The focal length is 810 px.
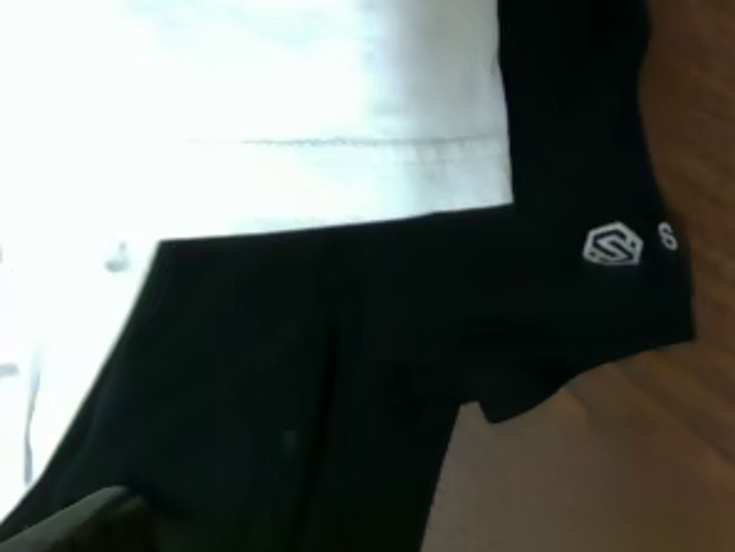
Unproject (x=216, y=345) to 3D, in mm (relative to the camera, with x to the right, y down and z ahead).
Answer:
(-41, 20, 246)

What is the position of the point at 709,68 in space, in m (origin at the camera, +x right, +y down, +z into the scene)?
(0.111, -0.068, 0.245)

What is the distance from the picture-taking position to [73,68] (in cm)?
23.5

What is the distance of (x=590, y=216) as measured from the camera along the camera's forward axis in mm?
243

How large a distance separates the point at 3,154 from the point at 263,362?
0.089 meters

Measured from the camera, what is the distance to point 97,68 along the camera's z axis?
0.234 metres

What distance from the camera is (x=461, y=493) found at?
0.272 meters

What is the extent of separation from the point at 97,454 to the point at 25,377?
0.031m

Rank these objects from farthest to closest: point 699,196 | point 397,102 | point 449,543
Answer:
point 449,543 > point 699,196 > point 397,102

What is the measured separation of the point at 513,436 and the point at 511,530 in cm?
3.3

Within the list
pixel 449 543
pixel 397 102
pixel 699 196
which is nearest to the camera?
pixel 397 102

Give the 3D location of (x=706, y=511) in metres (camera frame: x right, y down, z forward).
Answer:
(0.118, 0.083, 0.266)

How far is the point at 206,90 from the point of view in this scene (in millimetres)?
233

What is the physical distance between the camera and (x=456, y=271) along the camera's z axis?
0.773 feet

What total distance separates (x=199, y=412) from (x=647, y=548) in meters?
0.155

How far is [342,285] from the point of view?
239mm

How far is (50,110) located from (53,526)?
17.3cm

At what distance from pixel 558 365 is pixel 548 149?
66mm

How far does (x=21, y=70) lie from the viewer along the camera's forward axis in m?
0.236

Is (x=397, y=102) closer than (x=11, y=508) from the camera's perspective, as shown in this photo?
Yes

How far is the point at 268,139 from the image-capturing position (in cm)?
23.4

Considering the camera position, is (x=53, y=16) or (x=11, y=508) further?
(x=11, y=508)

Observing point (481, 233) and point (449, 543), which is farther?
point (449, 543)
